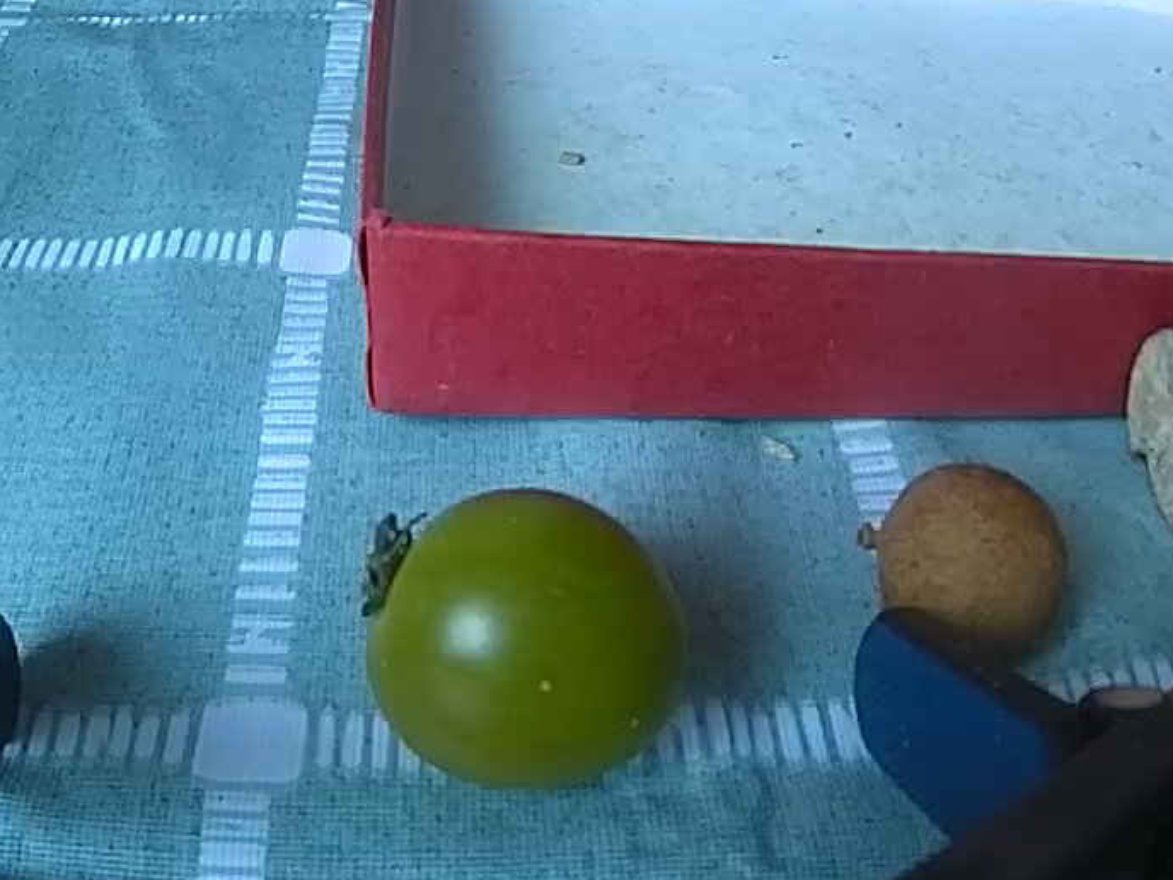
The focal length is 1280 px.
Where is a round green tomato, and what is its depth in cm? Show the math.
Location: (527, 631)
Edges: (367, 637), (681, 637)
Span in pixels = 681 - 367 = 314 px
Physical span ≈ 3.4 cm
Depth = focal length * physical span / span in pixels = 1280 * 3.4 / 314 = 13.9 cm
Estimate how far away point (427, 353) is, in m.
0.18
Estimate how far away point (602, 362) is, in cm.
18.2
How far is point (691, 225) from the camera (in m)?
0.23
